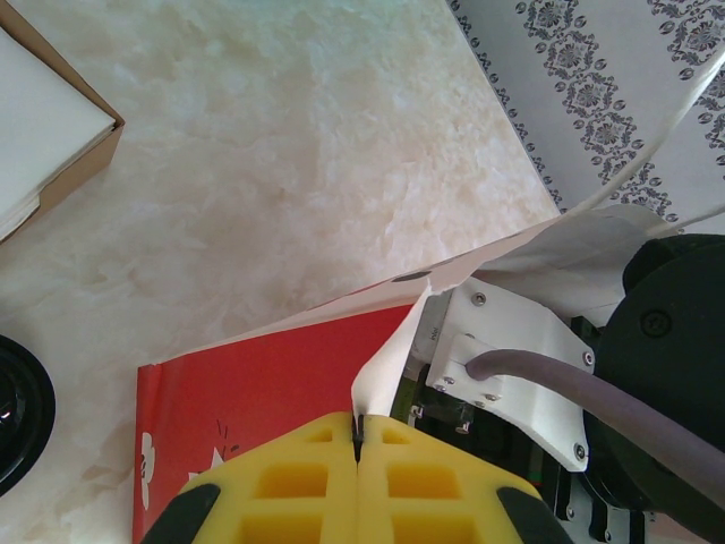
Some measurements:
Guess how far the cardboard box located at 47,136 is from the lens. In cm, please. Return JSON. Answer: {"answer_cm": 23.8}
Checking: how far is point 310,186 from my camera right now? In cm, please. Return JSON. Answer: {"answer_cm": 39.3}
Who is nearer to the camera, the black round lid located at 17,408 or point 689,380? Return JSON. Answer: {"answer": "point 689,380"}
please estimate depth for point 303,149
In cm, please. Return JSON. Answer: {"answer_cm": 39.6}
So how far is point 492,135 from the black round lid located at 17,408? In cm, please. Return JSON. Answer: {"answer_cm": 55.6}
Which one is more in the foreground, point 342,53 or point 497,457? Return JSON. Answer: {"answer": "point 497,457"}
